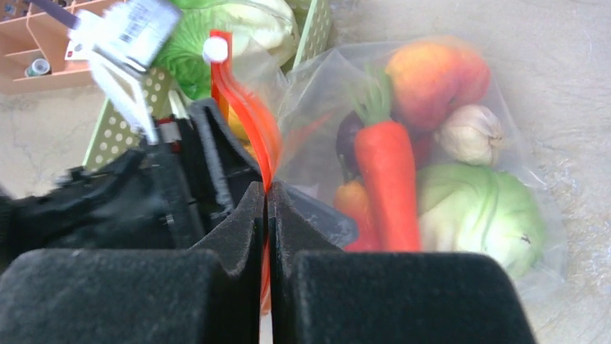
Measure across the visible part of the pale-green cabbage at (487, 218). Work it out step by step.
Actual size: about 9.1 cm
Edge pixels: (416, 196), (545, 236)
Size in pixels = sqrt((545 - 416)^2 + (236 - 196)^2) = 135 px
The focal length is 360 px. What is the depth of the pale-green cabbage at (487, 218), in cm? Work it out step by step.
Depth = focal length * actual size / size in pixels = 360 * 9.1 / 135 = 24.3 cm
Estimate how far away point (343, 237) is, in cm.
20.4
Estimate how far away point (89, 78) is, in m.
0.490
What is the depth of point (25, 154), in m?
0.534
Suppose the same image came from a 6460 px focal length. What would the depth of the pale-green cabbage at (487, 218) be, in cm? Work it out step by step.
Depth = focal length * actual size / size in pixels = 6460 * 9.1 / 135 = 435.5 cm
